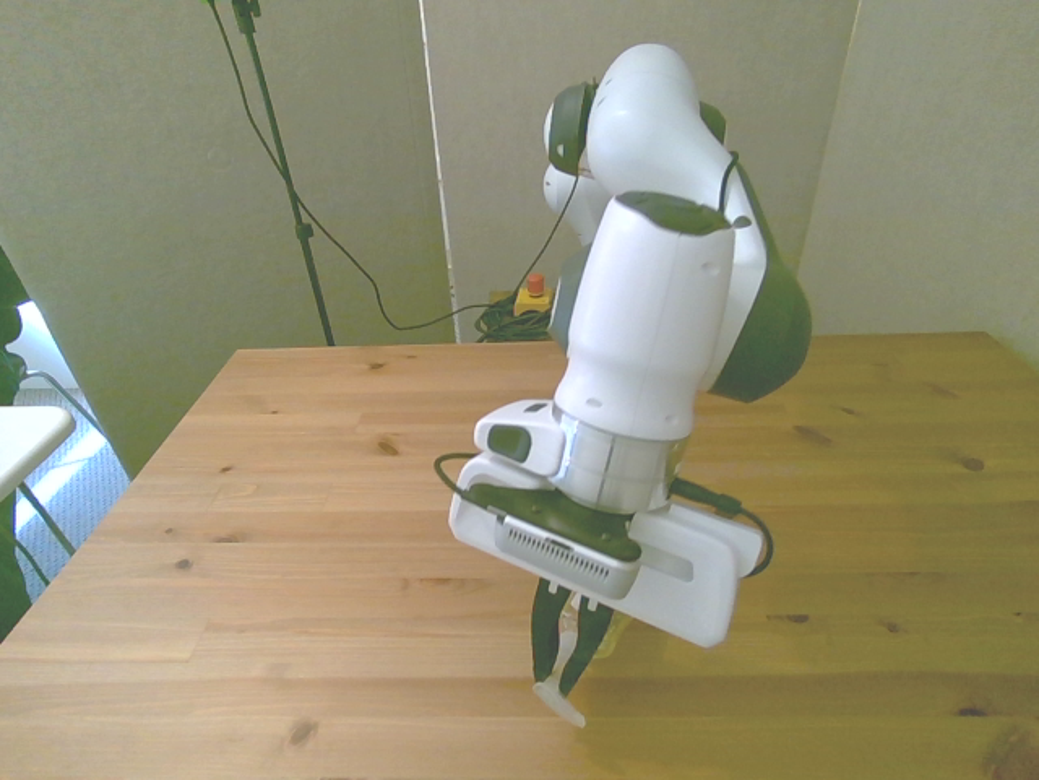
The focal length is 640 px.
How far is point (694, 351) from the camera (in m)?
0.352
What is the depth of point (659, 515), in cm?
38.9
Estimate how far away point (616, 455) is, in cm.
36.6
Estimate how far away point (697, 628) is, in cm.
39.0
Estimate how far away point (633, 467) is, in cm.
36.8
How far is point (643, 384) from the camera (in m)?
0.355
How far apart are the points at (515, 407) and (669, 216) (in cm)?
17.1
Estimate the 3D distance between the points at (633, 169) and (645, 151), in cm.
1.8
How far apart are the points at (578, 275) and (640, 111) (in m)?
0.236
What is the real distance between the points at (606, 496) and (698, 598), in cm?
8.7
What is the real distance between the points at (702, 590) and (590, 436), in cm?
11.8
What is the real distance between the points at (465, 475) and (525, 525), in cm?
5.3
